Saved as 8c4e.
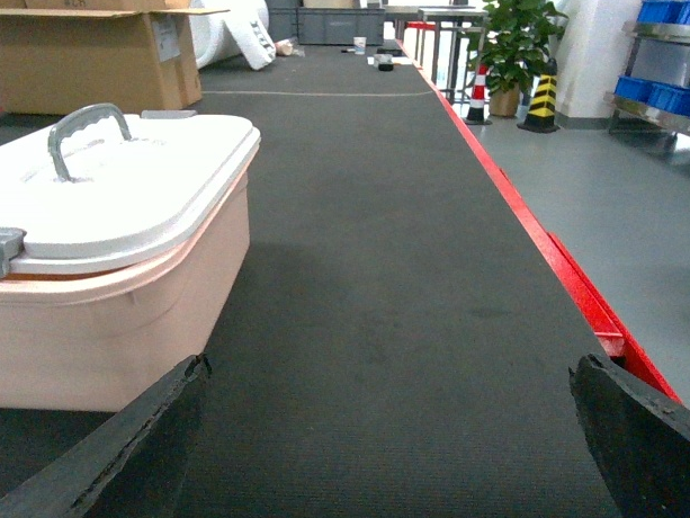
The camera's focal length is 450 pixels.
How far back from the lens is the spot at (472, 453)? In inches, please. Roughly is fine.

13 inches

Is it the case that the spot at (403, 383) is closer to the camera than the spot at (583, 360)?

no

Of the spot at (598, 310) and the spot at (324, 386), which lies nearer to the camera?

the spot at (324, 386)

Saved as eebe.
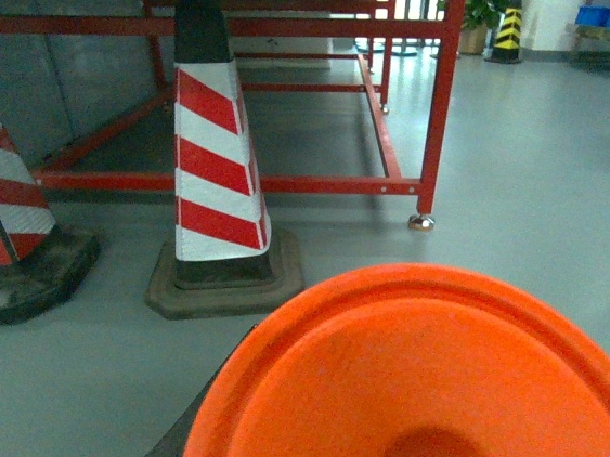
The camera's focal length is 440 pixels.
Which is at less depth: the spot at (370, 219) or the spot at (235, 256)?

the spot at (235, 256)

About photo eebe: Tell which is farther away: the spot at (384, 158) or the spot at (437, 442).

the spot at (384, 158)

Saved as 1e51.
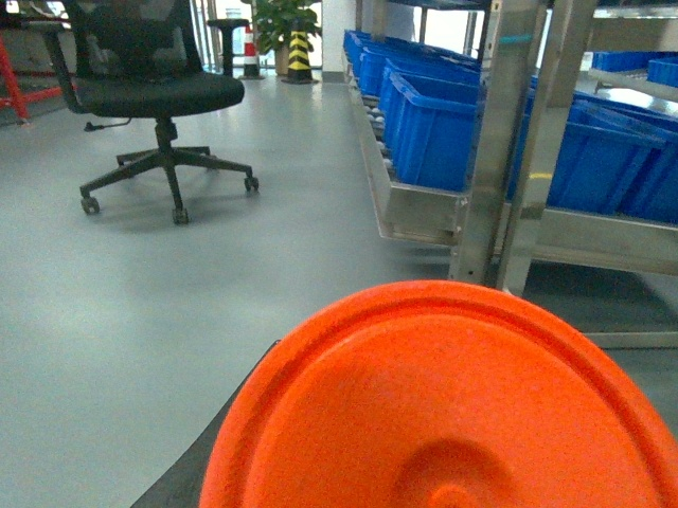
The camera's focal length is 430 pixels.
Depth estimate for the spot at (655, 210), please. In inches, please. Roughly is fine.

34 inches

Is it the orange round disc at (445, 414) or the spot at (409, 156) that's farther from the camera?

the spot at (409, 156)

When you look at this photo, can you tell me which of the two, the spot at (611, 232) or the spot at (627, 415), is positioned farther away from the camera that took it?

the spot at (611, 232)

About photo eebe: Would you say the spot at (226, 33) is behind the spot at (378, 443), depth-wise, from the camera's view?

yes

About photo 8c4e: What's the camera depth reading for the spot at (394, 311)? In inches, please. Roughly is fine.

19 inches

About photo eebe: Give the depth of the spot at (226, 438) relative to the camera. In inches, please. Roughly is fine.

4 inches

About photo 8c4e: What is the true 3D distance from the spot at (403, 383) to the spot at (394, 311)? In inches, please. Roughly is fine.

4 inches

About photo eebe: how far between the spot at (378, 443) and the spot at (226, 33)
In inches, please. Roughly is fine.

34 inches

